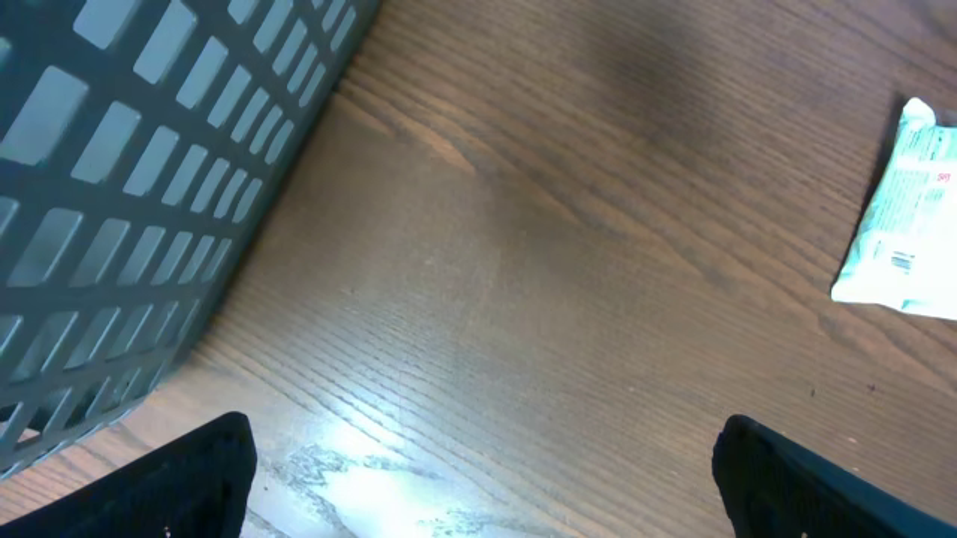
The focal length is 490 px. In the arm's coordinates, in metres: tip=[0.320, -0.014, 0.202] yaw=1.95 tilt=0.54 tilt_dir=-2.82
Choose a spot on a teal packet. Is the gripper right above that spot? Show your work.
Teal packet: pixel (905, 217)
Where the gripper would land: (468, 352)
Error right in the image ≈ 0.276 m
Error up in the image ≈ 0.088 m
Image right, in the arm's axes = (cos(yaw), sin(yaw)) = (cos(1.95), sin(1.95)) = (-0.370, 0.929)
Image up, in the arm's axes = (-sin(yaw), cos(yaw)) = (-0.929, -0.370)
Move = error right × image right + error up × image up = 0.276 × (-0.370, 0.929) + 0.088 × (-0.929, -0.370) = (-0.184, 0.224) m
New position = tip + move = (0.320, -0.014) + (-0.184, 0.224) = (0.136, 0.210) m
Distance to move = √((-0.184)² + 0.224²) = 0.290 m
Lined up (within 0.02 m)? 0.290 ≥ 0.02, so no
